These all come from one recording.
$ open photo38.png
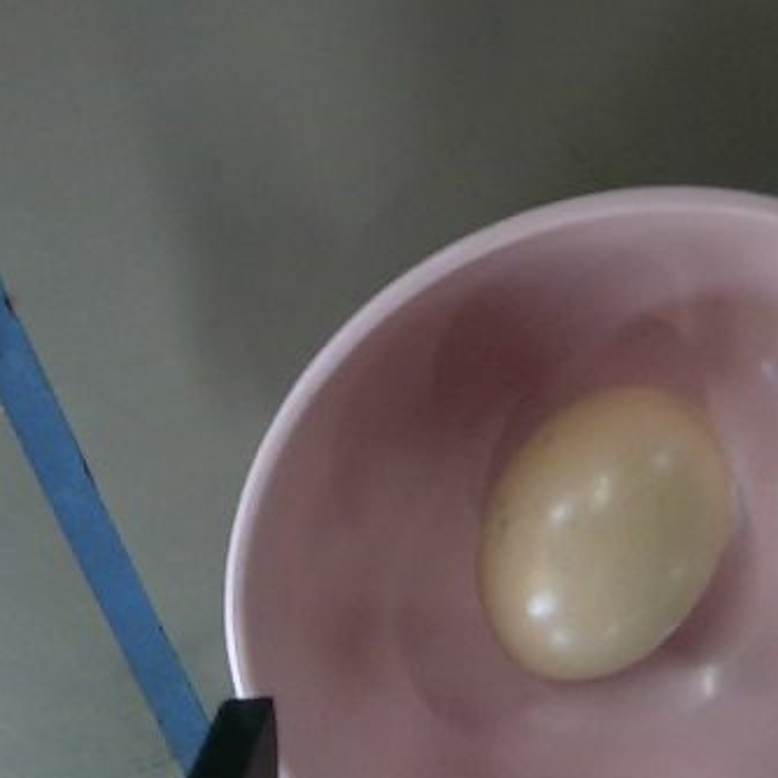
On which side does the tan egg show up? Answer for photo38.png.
Right.
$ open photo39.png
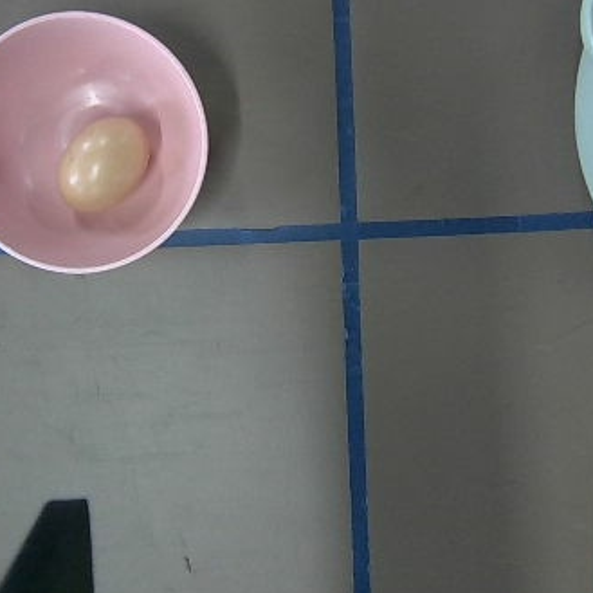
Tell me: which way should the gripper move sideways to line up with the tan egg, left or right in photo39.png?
Left.
